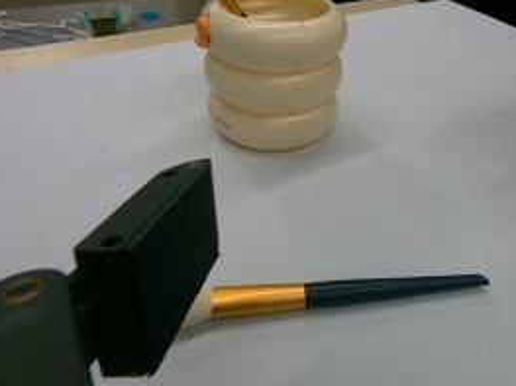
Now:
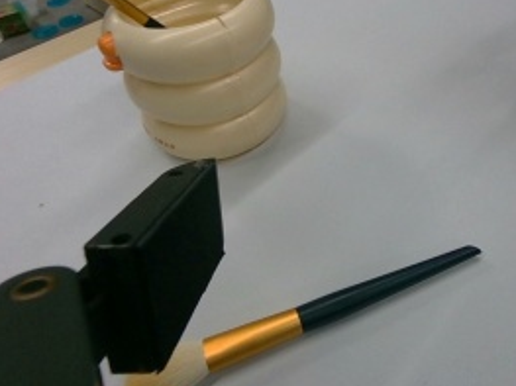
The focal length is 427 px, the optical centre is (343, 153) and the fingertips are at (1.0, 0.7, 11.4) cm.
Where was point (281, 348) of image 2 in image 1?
[281, 316]
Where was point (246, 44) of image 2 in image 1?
[318, 50]
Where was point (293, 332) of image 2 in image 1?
[296, 303]
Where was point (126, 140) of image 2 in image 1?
[187, 117]
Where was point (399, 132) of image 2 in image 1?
[431, 166]
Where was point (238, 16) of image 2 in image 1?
[317, 26]
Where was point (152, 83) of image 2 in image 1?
[228, 65]
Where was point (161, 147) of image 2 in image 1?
[217, 127]
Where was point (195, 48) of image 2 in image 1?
[275, 41]
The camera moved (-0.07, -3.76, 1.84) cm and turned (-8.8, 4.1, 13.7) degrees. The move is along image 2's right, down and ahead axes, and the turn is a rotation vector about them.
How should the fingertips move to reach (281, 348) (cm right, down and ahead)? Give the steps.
Match in image 1: (281, 316)
Lens distortion: small
Without the rotation = (281, 316) rotated by (8.8, -4.1, -13.7) degrees = (285, 259)
Parallax in y = 259 − 348 = -89 px
Pixels from centre = 259 − 153 = 106 px
Depth = (focal length × move down − pixels from centre × move ahead) / parallax = (427 × (-3.76) − 106 × 1.84) / (-89) = (-1605.52 − 195.04) / (-89) = -1800.56 / (-89) = 20.2 cm
Right of the camera = (x − centre x) × depth / focal length = (281 − 343) × 20.2 / 427 = -2.9 cm
Down from the camera = (y − centre y) × depth / focal length = (348 − 153) × 20.2 / 427 = 9.2 cm
From the fingertips = (right, down, depth) − fingertips = (-2.9, 9.2, 20.2) − (1.0, 0.7, 11.4) = (-3.9, 8.5, 8.8) cm
Between the fingers? no
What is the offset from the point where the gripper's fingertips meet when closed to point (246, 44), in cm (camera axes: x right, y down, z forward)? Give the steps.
Match in image 1: (318, 50)
Lens distortion: small
Without the rotation = (318, 50) rotated by (8.8, -4.1, -13.7) degrees = (252, -10)
Parallax in y = -10 − 44 = -54 px
Pixels from centre = -10 − 153 = -163 px
Depth = (focal length × move down − pixels from centre × move ahead) / parallax = (427 × (-3.76) − (-163) × 1.84) / (-54) = (-1605.52 − (-299.92)) / (-54) = -1305.6 / (-54) = 24.2 cm
Right of the camera = (x − centre x) × depth / focal length = (246 − 343) × 24.2 / 427 = -5.5 cm
Down from the camera = (y − centre y) × depth / focal length = (44 − 153) × 24.2 / 427 = -6.2 cm
From the fingertips = (right, down, depth) − fingertips = (-5.5, -6.2, 24.2) − (1.0, 0.7, 11.4) = (-6.5, -6.9, 12.8) cm
Between the fingers? no
